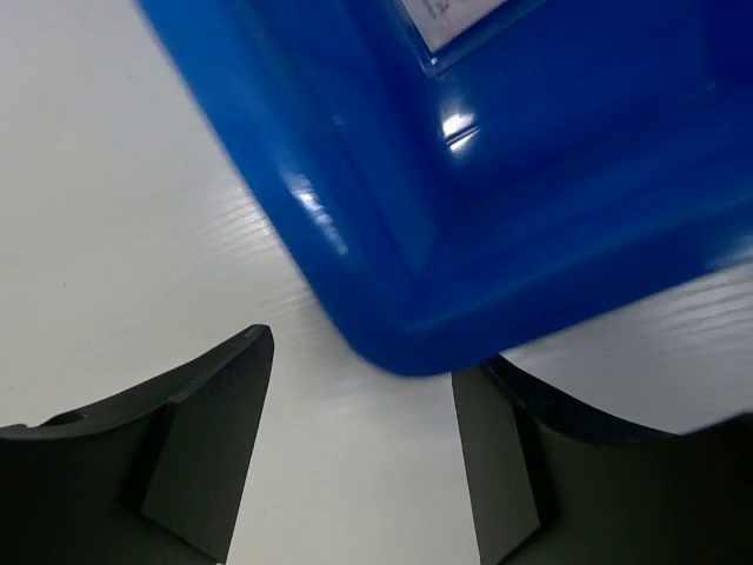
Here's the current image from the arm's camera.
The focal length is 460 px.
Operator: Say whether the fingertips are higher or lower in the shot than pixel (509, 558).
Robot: higher
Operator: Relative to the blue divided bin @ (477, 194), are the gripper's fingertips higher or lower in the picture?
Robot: lower
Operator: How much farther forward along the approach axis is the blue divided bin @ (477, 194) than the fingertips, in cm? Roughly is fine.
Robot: 3 centimetres
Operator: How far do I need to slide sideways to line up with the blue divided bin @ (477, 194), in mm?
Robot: right 36 millimetres
